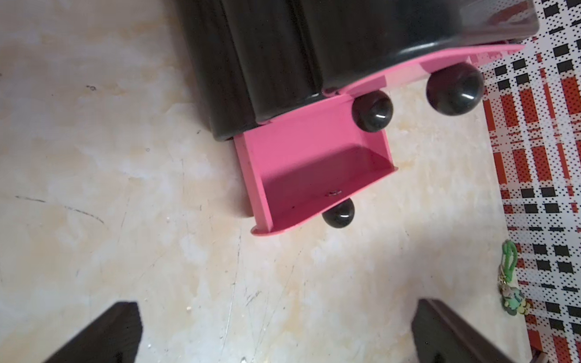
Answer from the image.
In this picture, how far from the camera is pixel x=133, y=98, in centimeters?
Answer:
20 centimeters
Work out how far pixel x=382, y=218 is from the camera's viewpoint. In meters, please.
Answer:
0.37 meters
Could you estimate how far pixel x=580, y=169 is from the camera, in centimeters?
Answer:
59 centimeters
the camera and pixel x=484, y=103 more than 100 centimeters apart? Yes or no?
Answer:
no
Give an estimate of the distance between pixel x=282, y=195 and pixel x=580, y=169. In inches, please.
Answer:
26 inches
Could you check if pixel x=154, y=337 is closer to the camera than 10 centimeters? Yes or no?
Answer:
no
